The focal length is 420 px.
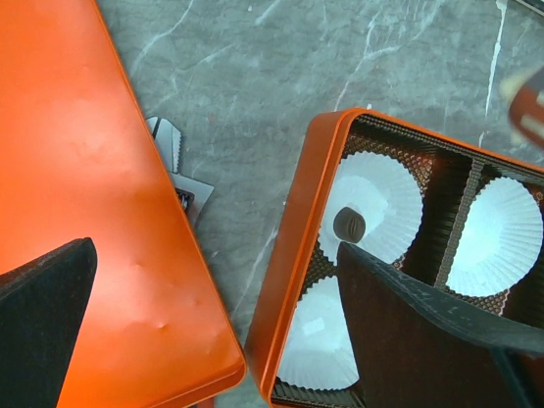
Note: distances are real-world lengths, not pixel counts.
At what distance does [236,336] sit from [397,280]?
0.211 m

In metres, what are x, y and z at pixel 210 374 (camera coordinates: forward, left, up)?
(0.298, 0.044, -0.121)

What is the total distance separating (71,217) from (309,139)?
170 millimetres

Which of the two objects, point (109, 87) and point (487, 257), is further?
point (487, 257)

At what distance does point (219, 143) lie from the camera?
29.4cm

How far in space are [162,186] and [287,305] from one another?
0.112m

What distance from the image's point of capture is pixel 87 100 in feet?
0.851

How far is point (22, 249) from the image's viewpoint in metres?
0.260

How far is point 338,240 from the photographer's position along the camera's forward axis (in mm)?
315

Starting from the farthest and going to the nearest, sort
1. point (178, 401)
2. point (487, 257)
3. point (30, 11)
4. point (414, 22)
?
point (487, 257) > point (414, 22) > point (178, 401) > point (30, 11)

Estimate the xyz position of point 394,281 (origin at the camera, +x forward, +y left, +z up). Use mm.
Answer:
(106, -29, -19)

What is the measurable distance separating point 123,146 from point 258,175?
0.095 meters

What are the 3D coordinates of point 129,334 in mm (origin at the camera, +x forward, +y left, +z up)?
(282, 98, -90)

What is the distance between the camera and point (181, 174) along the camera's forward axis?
11.40 inches

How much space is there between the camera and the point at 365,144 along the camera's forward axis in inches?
12.01

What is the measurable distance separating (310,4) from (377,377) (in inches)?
10.37

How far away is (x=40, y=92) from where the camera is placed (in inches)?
9.90

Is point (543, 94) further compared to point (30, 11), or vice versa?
point (543, 94)

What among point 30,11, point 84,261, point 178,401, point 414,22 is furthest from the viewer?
point 414,22

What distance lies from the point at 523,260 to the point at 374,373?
286 millimetres

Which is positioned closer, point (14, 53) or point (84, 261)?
point (84, 261)

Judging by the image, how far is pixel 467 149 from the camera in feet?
0.939

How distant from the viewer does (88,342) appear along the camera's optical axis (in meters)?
0.276
